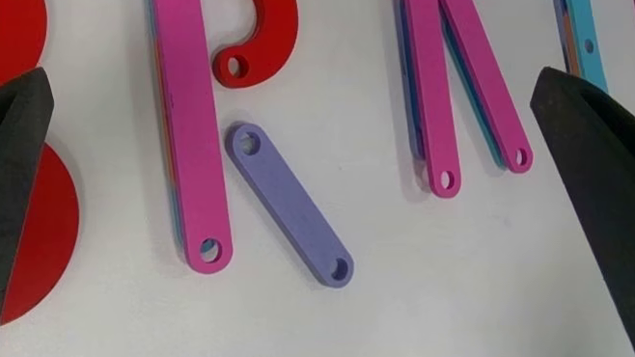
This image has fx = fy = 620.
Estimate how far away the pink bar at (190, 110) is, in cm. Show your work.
Physical span ≈ 2.1 cm
Edge pixels: (164, 114), (214, 107)
Span in the image = √((214 − 164)² + (114 − 107)²) = 50 px
Distance = focal length × physical span ÷ span in the image = 620 × 2.1 ÷ 50 = 26.0 cm
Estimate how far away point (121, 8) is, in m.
0.252
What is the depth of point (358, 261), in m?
0.294
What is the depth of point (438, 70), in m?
0.322
